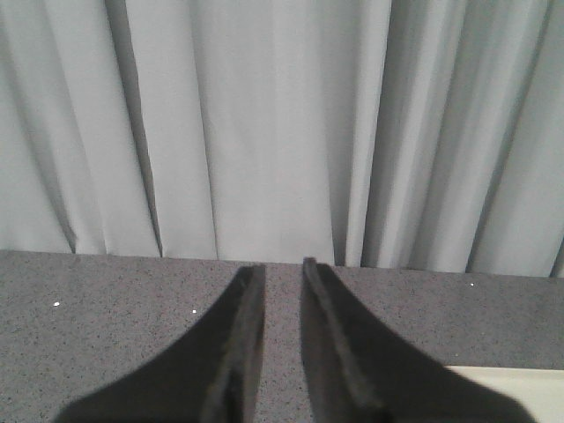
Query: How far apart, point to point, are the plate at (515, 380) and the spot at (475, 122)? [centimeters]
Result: The distance is about 33.4 cm.
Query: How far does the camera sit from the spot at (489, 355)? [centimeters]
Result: 54.9 cm.
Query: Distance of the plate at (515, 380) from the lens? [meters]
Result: It's 0.511 m away.
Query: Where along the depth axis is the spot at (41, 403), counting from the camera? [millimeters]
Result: Maybe 458 mm.
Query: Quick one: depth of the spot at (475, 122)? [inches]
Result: The depth is 24.1 in.
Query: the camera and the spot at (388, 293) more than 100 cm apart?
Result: No
